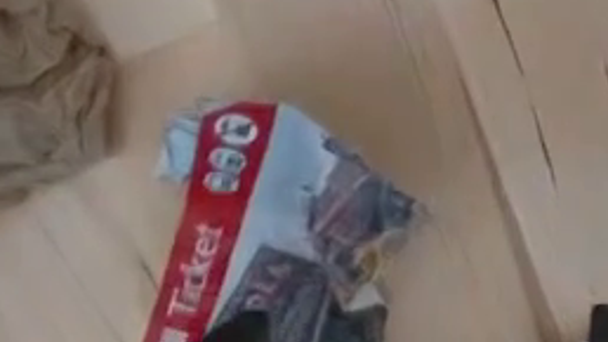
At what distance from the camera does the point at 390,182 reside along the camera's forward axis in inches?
6.15

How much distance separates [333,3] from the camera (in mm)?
161

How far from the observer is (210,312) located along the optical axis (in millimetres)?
175

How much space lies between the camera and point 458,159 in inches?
6.42

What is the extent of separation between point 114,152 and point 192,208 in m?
0.024

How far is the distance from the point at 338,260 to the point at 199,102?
0.154 ft

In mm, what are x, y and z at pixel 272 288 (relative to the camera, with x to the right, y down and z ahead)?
(-7, 27, 172)

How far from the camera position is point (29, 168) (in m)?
0.184

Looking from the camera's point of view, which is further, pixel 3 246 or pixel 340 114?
pixel 3 246

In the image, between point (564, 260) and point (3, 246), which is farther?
point (3, 246)

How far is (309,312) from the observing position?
0.172 meters

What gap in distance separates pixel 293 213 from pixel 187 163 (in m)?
0.027

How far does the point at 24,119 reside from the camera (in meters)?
0.176

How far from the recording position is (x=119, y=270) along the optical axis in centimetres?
18.8

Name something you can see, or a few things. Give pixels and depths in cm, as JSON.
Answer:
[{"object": "red-and-white wrapper", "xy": [272, 281], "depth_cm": 17.1}]

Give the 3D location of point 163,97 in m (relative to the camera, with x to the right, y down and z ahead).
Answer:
(-0.031, -0.016, 0.174)

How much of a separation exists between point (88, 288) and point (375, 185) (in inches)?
3.21
